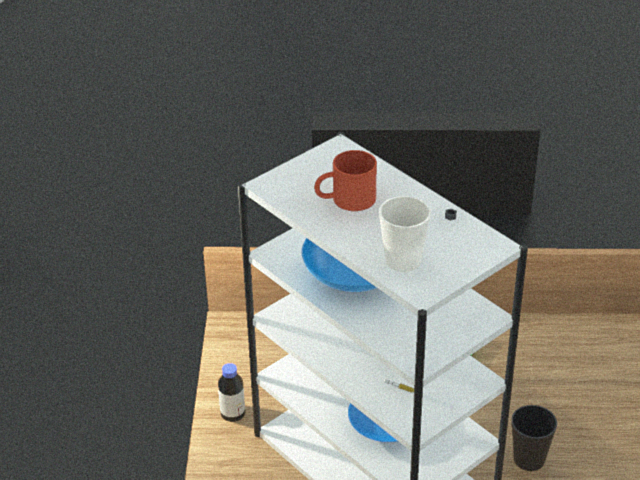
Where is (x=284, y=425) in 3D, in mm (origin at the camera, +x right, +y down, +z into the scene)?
(-74, 386, 2682)

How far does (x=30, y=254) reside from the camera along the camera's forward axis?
4449 mm

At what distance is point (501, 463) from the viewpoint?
245.7cm

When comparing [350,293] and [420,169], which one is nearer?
[350,293]

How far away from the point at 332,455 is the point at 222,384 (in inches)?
10.59

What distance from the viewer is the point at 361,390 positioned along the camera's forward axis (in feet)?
7.610

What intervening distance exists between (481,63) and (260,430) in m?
3.048

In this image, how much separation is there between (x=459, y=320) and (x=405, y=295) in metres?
0.219

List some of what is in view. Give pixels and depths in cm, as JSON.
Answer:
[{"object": "cup", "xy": [532, 436], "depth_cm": 262.5}]

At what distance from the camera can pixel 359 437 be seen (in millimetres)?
2443

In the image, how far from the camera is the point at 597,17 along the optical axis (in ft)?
18.607

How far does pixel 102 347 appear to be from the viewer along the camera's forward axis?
13.398ft

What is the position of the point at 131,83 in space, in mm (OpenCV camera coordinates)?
(-775, -643, 5299)

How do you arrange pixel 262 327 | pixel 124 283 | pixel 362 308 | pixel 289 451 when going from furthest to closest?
1. pixel 124 283
2. pixel 289 451
3. pixel 262 327
4. pixel 362 308

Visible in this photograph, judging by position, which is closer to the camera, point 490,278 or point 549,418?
point 549,418

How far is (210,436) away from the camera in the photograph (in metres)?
2.682

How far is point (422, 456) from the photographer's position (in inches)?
94.64

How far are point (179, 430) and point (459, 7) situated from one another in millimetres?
2730
